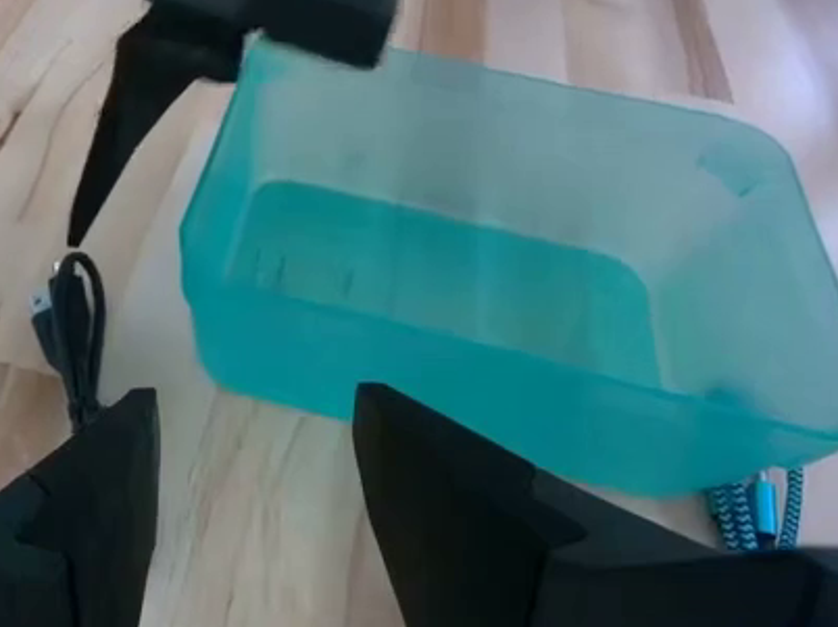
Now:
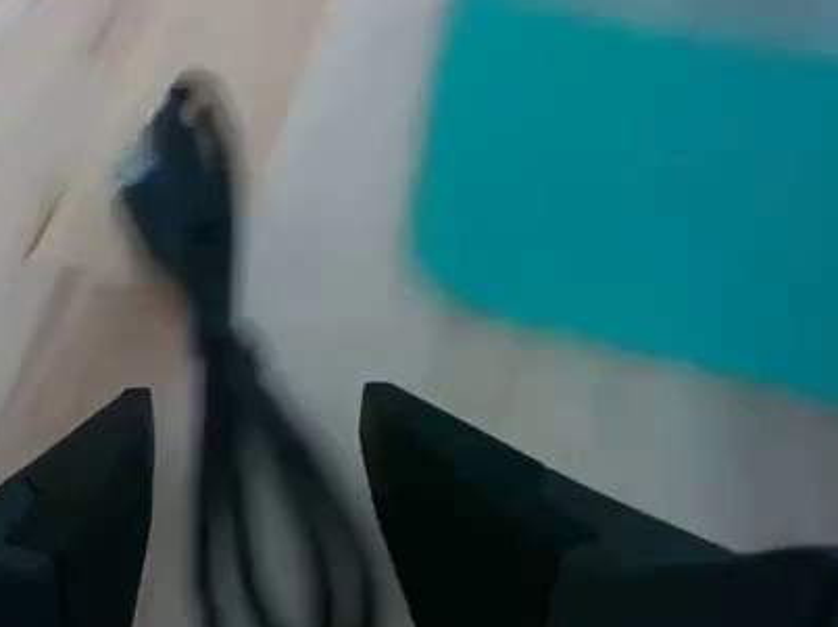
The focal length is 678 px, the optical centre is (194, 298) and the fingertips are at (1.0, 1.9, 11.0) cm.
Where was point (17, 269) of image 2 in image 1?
out of view
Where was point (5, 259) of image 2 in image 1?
out of view
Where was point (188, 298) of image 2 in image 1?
[70, 382]
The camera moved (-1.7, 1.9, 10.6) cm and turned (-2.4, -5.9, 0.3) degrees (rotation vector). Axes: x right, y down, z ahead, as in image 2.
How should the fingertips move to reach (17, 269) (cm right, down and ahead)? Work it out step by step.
In image 1: out of view, so can't triangulate
Depth ≈ 13.4 cm
Right of the camera = (x - centre x) * depth / focal length = (17 - 194) * 13.4 / 678 = -3.5 cm
Down from the camera = (y - centre y) * depth / focal length = (269 - 298) * 13.4 / 678 = -0.6 cm
From the fingertips = (right, down, depth) - fingertips = (-3.5, -0.6, 13.4) - (1.0, 1.9, 11.0) = (-4.5, -2.5, 2.4) cm
Between the fingers? no
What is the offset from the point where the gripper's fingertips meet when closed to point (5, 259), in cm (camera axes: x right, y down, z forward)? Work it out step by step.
In image 1: out of view, so can't triangulate
Depth ≈ 13.5 cm
Right of the camera = (x - centre x) * depth / focal length = (5 - 194) * 13.5 / 678 = -3.8 cm
Down from the camera = (y - centre y) * depth / focal length = (259 - 298) * 13.5 / 678 = -0.8 cm
From the fingertips = (right, down, depth) - fingertips = (-3.8, -0.8, 13.5) - (1.0, 1.9, 11.0) = (-4.8, -2.7, 2.5) cm
Between the fingers? no
